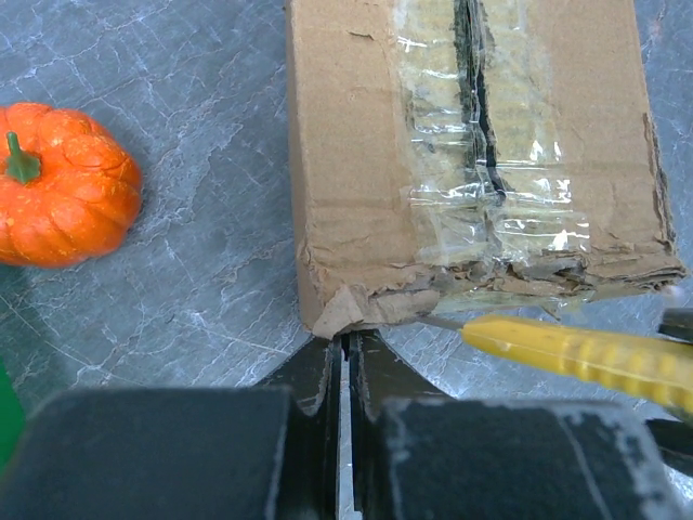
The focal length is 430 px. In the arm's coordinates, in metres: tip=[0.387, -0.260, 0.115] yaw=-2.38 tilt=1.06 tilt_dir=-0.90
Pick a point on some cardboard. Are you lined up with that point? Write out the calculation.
Cardboard: pixel (362, 276)
Going straight down, the gripper lands at: (346, 316)
Error right in the picture: about 0.000 m
Error up in the picture: about 0.008 m
Picture right, in the arm's axes = (cos(yaw), sin(yaw)) = (cos(-2.38), sin(-2.38)) = (-0.724, -0.690)
Picture up, in the arm's axes = (-sin(yaw), cos(yaw)) = (0.690, -0.724)
Move = error right * picture right + error up * picture up = 0.000 * (-0.724, -0.690) + 0.008 * (0.690, -0.724) = (0.006, -0.006) m
Target = tip + move = (0.387, -0.260) + (0.006, -0.006) = (0.393, -0.266) m
Distance to move = sqrt(0.006^2 + (-0.006)^2) = 0.008 m
Lined up (within 0.02 m)? 0.008 < 0.02, so yes
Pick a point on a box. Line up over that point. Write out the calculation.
Box: pixel (474, 154)
Going straight down, the gripper lands at: (346, 316)
Error right in the picture: about 0.036 m
Error up in the picture: about 0.048 m
Picture right, in the arm's axes = (cos(yaw), sin(yaw)) = (cos(-2.38), sin(-2.38)) = (-0.724, -0.690)
Picture up, in the arm's axes = (-sin(yaw), cos(yaw)) = (0.690, -0.724)
Move = error right * picture right + error up * picture up = 0.036 * (-0.724, -0.690) + 0.048 * (0.690, -0.724) = (0.007, -0.060) m
Target = tip + move = (0.387, -0.260) + (0.007, -0.060) = (0.394, -0.320) m
Distance to move = sqrt(0.007^2 + (-0.060)^2) = 0.060 m
Lined up to begin with (within 0.02 m)? 0.060 >= 0.02, so no
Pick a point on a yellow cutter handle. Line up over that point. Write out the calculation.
Yellow cutter handle: pixel (651, 368)
Going straight down, the gripper lands at: (346, 316)
Error right in the picture: about 0.036 m
Error up in the picture: about -0.014 m
Picture right, in the arm's axes = (cos(yaw), sin(yaw)) = (cos(-2.38), sin(-2.38)) = (-0.724, -0.690)
Picture up, in the arm's axes = (-sin(yaw), cos(yaw)) = (0.690, -0.724)
Move = error right * picture right + error up * picture up = 0.036 * (-0.724, -0.690) + (-0.014) * (0.690, -0.724) = (-0.036, -0.015) m
Target = tip + move = (0.387, -0.260) + (-0.036, -0.015) = (0.351, -0.275) m
Distance to move = sqrt((-0.036)^2 + (-0.015)^2) = 0.039 m
Lined up to begin with (within 0.02 m)? 0.039 >= 0.02, so no
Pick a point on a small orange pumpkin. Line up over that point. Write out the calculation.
Small orange pumpkin: pixel (70, 184)
Going straight down, the gripper lands at: (346, 316)
Error right in the picture: about -0.117 m
Error up in the picture: about 0.060 m
Picture right, in the arm's axes = (cos(yaw), sin(yaw)) = (cos(-2.38), sin(-2.38)) = (-0.724, -0.690)
Picture up, in the arm's axes = (-sin(yaw), cos(yaw)) = (0.690, -0.724)
Move = error right * picture right + error up * picture up = -0.117 * (-0.724, -0.690) + 0.060 * (0.690, -0.724) = (0.126, 0.037) m
Target = tip + move = (0.387, -0.260) + (0.126, 0.037) = (0.513, -0.223) m
Distance to move = sqrt(0.126^2 + 0.037^2) = 0.131 m
Lined up to begin with (within 0.02 m)? 0.131 >= 0.02, so no
